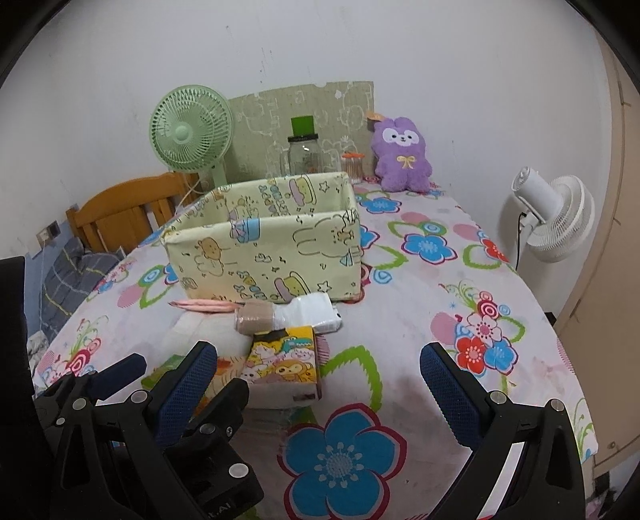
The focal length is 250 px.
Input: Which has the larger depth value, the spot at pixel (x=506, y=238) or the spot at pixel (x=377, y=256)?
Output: That's the spot at pixel (x=506, y=238).
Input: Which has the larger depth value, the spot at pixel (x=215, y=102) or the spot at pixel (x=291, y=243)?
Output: That's the spot at pixel (x=215, y=102).
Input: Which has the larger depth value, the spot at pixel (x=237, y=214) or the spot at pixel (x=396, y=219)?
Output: That's the spot at pixel (x=396, y=219).
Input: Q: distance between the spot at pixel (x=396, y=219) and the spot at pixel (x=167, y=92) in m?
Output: My estimate is 0.796 m.
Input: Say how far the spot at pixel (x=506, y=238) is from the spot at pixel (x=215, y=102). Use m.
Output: Straight line: 0.967 m.
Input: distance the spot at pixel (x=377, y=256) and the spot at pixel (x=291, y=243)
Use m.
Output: I'd say 0.145 m.
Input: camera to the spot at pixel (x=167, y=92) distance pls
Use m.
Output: Approximately 0.513 m.
